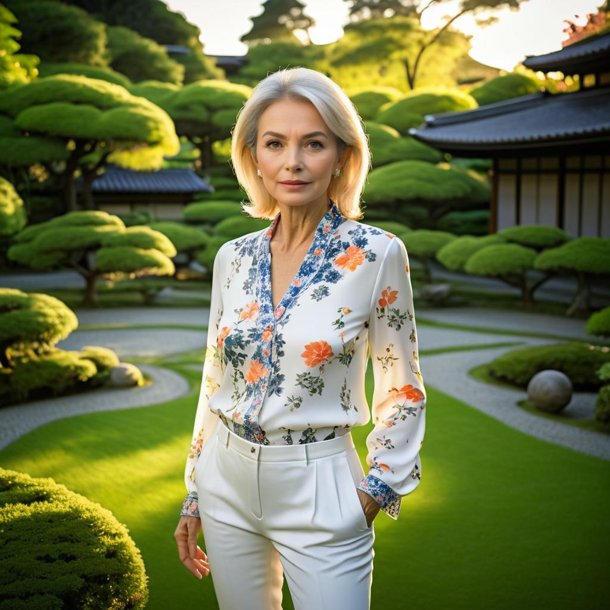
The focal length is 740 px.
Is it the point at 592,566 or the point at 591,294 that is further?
the point at 591,294

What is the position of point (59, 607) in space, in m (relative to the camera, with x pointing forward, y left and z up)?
(2.13, 0.70, -0.87)

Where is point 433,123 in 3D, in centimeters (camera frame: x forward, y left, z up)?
(1462, -253, 357)

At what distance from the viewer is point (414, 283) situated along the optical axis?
13.1 m

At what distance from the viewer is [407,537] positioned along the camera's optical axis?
3.64m

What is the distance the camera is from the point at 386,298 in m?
1.57

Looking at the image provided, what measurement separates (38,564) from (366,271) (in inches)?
56.6

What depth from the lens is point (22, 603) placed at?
210 cm

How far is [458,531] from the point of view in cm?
371

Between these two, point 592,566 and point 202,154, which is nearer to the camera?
point 592,566

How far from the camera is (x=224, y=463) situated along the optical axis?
164 cm

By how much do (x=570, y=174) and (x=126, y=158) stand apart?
7761 mm

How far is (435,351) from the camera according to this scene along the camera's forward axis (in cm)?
826

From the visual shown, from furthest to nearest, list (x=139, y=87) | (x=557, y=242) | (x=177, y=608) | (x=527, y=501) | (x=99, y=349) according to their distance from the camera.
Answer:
(x=139, y=87)
(x=557, y=242)
(x=99, y=349)
(x=527, y=501)
(x=177, y=608)

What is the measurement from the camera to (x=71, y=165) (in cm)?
1312

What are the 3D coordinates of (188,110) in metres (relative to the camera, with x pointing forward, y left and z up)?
(17.16, 2.68, 4.48)

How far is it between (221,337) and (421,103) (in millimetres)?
16196

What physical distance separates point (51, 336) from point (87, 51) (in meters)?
13.5

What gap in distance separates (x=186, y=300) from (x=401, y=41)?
14844 mm

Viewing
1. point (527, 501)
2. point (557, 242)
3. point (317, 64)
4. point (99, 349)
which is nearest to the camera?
point (527, 501)

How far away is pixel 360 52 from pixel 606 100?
1192 centimetres

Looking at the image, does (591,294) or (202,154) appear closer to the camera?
(591,294)

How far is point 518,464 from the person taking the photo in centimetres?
472
